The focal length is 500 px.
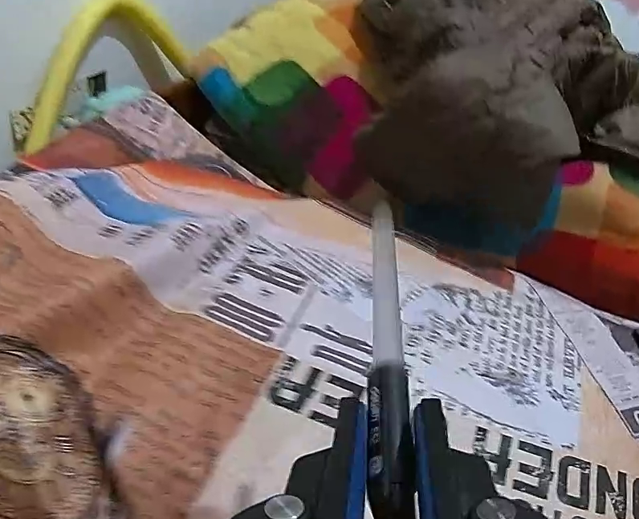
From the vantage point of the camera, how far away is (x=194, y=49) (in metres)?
1.47

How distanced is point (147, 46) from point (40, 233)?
3.683 feet

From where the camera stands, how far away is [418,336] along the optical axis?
36.8 cm

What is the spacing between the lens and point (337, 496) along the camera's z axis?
0.08m

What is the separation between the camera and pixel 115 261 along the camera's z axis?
35.6 centimetres

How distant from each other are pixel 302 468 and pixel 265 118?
2.053 feet

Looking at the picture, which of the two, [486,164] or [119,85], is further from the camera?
[119,85]

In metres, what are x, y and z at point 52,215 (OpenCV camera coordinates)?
(-0.229, -0.040, 0.376)

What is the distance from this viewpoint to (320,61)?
67.9 centimetres

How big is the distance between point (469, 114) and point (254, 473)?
340 millimetres

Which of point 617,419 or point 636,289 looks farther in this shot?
point 636,289

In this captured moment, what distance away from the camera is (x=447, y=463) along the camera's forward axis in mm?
88

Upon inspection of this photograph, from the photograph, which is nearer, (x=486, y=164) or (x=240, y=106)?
(x=486, y=164)

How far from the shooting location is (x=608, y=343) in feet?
1.27

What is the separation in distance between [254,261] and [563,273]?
33.3 cm

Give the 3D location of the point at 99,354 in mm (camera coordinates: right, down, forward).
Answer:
(-155, 63, 316)

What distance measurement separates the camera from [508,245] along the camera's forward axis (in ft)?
1.70

